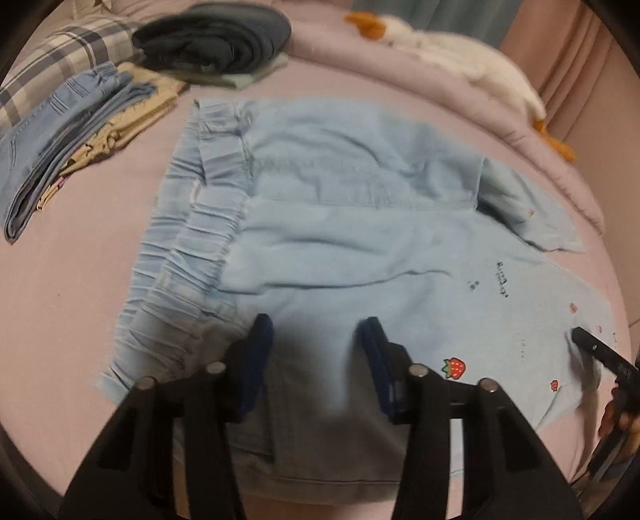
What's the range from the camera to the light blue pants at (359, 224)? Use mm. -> The depth is 144 millimetres.
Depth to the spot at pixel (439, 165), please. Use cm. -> Roughly 17.1 centimetres from the viewpoint.
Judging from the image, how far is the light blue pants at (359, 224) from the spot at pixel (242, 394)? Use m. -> approx 0.112 metres
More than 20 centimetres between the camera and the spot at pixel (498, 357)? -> No
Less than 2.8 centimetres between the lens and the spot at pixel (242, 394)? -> No
